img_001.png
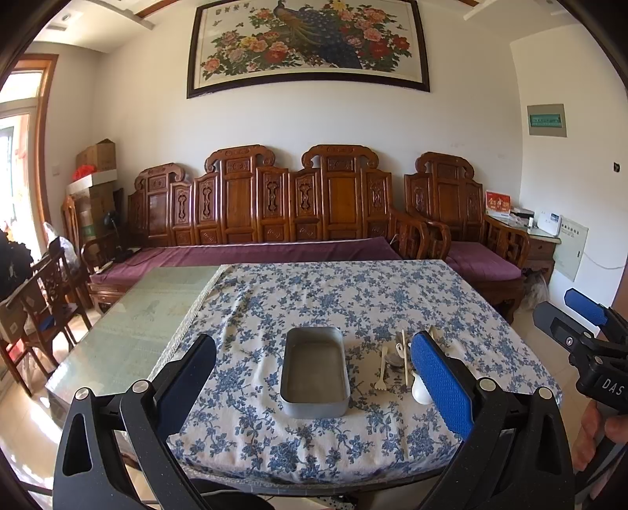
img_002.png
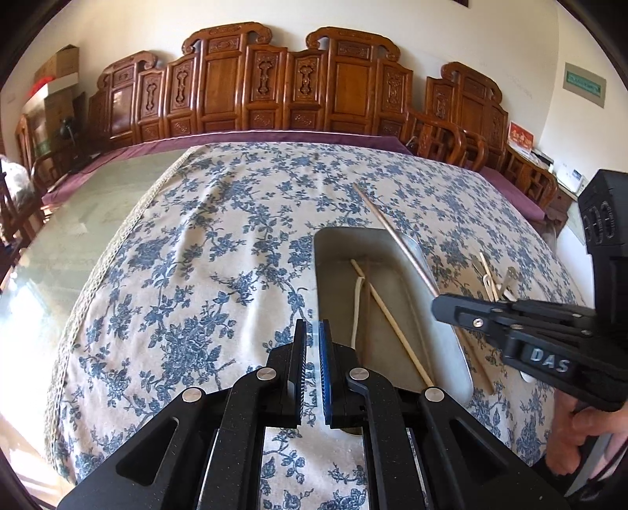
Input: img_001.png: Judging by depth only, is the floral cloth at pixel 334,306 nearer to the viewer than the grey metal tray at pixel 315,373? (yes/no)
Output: no
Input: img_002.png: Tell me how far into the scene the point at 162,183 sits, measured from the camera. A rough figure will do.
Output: about 0.4 m
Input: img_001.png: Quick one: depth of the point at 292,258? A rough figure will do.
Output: about 1.3 m
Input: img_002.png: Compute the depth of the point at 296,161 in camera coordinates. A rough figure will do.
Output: about 0.5 m
